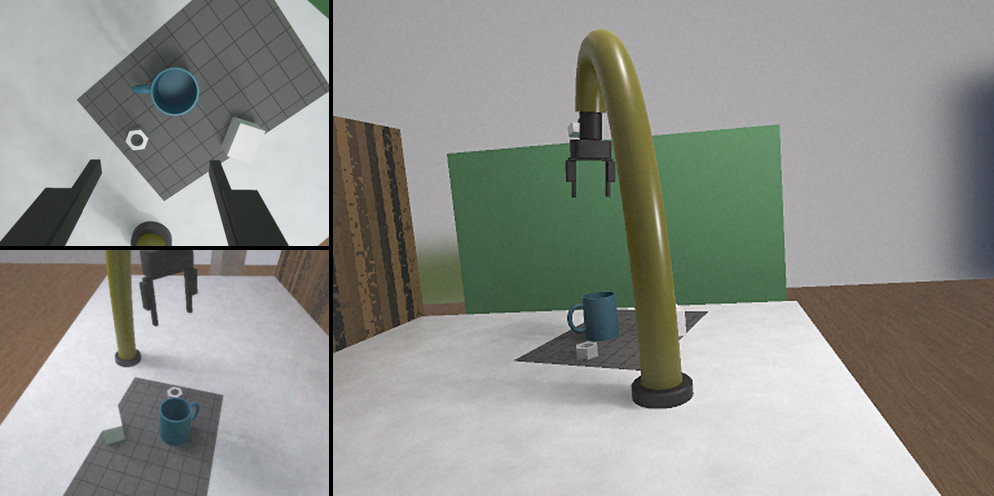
camera depth of the box at 243,140 (m):
0.380
the nut at 135,144 depth (m):
0.440
the spot at pixel 301,179 or the spot at pixel 250,24 farther away:
spot at pixel 301,179
the spot at pixel 292,207 compared to the spot at pixel 310,3, nearer:
spot at pixel 310,3
distance between the box at 243,140 and the spot at pixel 42,173 (m):
0.413
nearer of the spot at pixel 42,173 and the mug at 172,91:
mug at 172,91
line length the nut at 135,144 to the mug at 172,91 (m):
0.125
the spot at pixel 205,0 z distance from camera (m):
0.382
